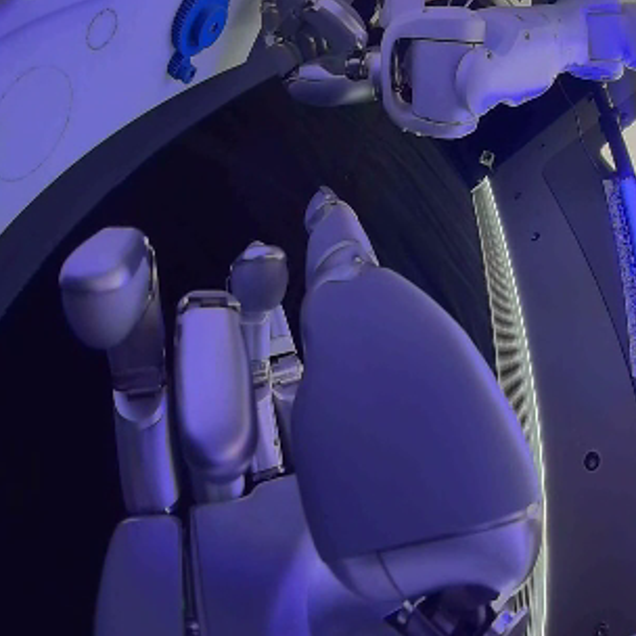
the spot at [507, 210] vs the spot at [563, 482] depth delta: 934 millimeters
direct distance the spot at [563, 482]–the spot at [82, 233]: 1589 millimeters
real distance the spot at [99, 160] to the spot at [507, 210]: 2357 millimeters
